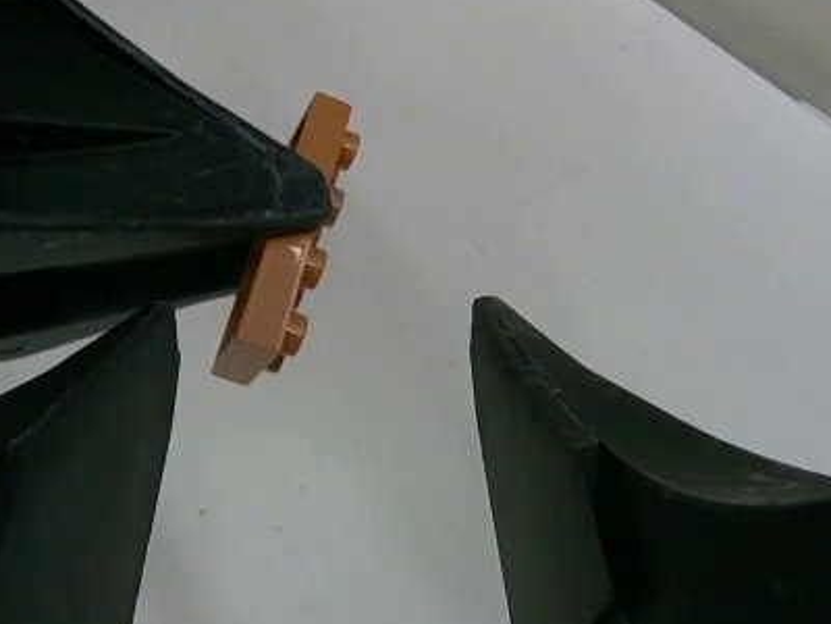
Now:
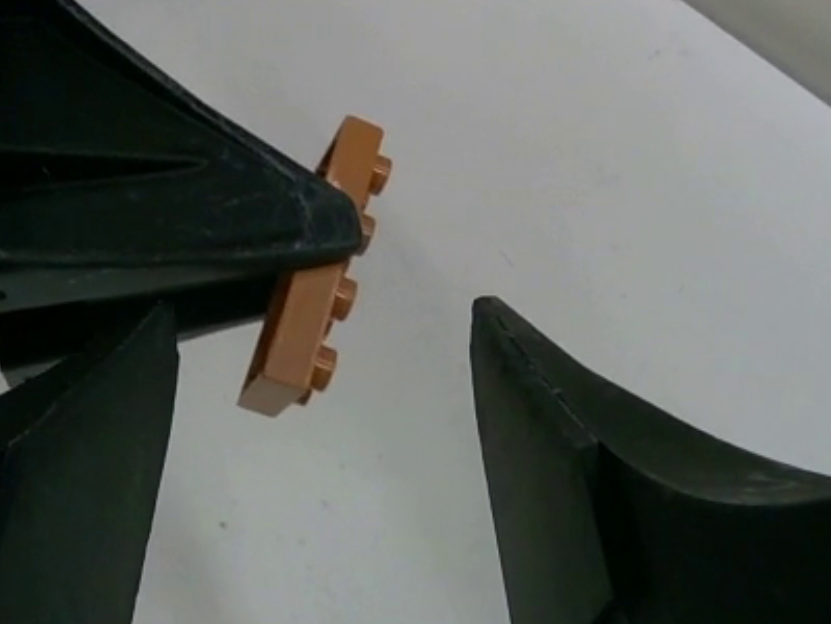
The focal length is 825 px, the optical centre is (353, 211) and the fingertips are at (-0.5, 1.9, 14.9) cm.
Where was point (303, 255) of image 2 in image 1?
[274, 224]
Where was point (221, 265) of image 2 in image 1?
[194, 231]
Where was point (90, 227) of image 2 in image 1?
[71, 194]
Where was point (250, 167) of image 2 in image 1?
[223, 139]
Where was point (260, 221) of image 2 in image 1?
[233, 190]
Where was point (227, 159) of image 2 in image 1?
[200, 131]
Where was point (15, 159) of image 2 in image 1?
out of view
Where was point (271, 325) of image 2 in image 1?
[244, 293]
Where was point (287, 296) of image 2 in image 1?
[259, 263]
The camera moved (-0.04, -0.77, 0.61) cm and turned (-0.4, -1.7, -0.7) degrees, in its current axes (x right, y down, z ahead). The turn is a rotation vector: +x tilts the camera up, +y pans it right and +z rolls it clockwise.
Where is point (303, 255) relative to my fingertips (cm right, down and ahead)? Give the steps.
Match in image 1: (274, 224)
Lens distortion: small
Without the rotation = (274, 224) rotated by (0.4, 1.7, 0.7) degrees = (299, 217)
Disparity in y = 217 − 255 = -38 px
Pixels from centre = 217 − 211 = 6 px
Depth = (focal length × move down − pixels from centre × move ahead) / disparity = (825 × (-0.77) − 6 × 0.61) / (-38) = (-635.25 − 3.66) / (-38) = -638.91 / (-38) = 16.8 cm
Right of the camera = (x − centre x) × depth / focal length = (303 − 353) × 16.8 / 825 = -1.0 cm
Down from the camera = (y − centre y) × depth / focal length = (255 − 211) × 16.8 / 825 = 0.9 cm
Offset = (right, down, depth) − fingertips = (-1.0, 0.9, 16.8) − (-0.5, 1.9, 14.9) = (-0.5, -1.0, 1.9) cm
Would the fingertips close on that exact spot? no
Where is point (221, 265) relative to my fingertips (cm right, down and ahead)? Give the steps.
Match in image 1: (194, 231)
Lens distortion: small
Without the rotation = (194, 231) rotated by (0.4, 1.7, 0.7) degrees = (219, 223)
Disparity in y = 223 − 265 = -42 px
Pixels from centre = 223 − 211 = 12 px
Depth = (focal length × move down − pixels from centre × move ahead) / disparity = (825 × (-0.77) − 12 × 0.61) / (-42) = (-635.25 − 7.32) / (-42) = -642.57 / (-42) = 15.3 cm
Right of the camera = (x − centre x) × depth / focal length = (221 − 353) × 15.3 / 825 = -2.4 cm
Down from the camera = (y − centre y) × depth / focal length = (265 − 211) × 15.3 / 825 = 1.0 cm
Offset = (right, down, depth) − fingertips = (-2.4, 1.0, 15.3) − (-0.5, 1.9, 14.9) = (-1.9, -0.9, 0.4) cm
Would the fingertips close on that exact spot? maybe
